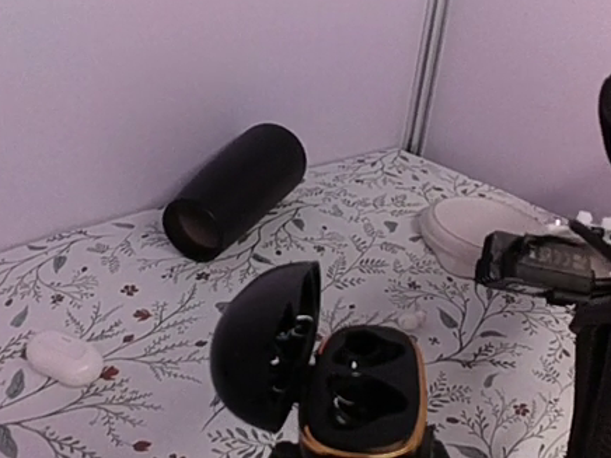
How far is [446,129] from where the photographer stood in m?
0.863

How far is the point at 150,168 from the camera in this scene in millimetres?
560

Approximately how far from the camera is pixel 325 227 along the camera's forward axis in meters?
0.578

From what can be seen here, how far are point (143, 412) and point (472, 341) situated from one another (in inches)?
11.29

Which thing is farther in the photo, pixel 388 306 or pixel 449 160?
pixel 449 160

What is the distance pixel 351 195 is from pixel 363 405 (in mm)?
596

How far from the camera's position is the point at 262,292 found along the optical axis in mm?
89

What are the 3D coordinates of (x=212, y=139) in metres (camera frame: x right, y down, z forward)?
(-0.122, -0.115, 0.606)

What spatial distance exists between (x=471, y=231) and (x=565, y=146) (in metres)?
0.309

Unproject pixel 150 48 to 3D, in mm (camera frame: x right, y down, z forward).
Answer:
(-178, -201, 495)

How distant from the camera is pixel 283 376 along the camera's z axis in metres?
0.081

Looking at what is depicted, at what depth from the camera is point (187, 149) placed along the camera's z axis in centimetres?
58.4

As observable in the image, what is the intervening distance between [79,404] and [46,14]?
0.360 m

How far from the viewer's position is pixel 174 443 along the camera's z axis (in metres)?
0.290

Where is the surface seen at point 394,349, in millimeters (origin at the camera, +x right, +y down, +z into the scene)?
(18, 24, 93)

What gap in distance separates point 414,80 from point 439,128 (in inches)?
4.10

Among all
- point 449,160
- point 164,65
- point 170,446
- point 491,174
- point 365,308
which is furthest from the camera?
point 449,160

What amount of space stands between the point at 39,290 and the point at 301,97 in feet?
1.464

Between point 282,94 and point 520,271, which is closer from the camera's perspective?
point 520,271

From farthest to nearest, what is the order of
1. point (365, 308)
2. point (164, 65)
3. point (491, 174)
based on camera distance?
point (491, 174)
point (164, 65)
point (365, 308)

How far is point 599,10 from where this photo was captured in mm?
589

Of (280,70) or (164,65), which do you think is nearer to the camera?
(164,65)

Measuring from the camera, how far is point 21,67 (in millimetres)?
404
